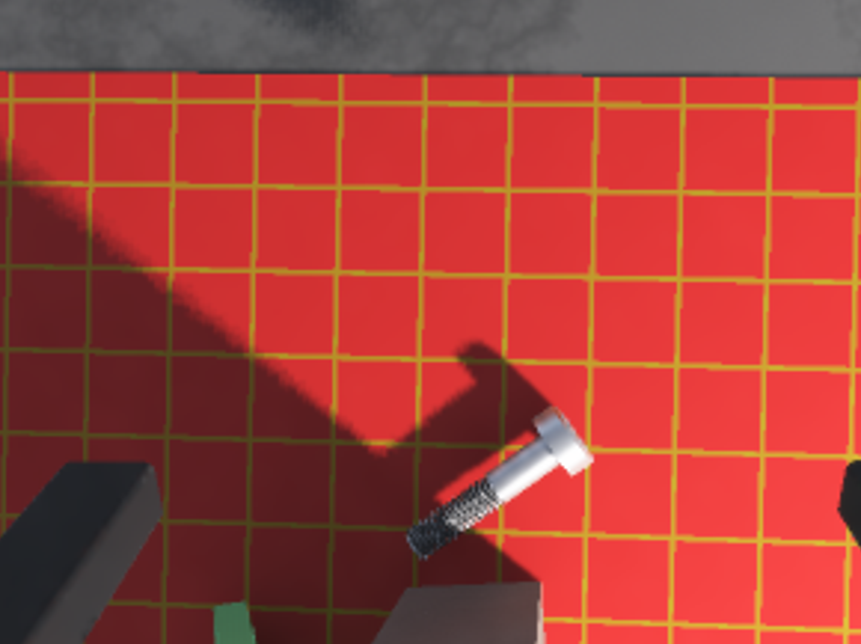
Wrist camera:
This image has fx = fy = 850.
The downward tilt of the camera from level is 81°.
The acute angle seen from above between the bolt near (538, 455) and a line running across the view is 36°.
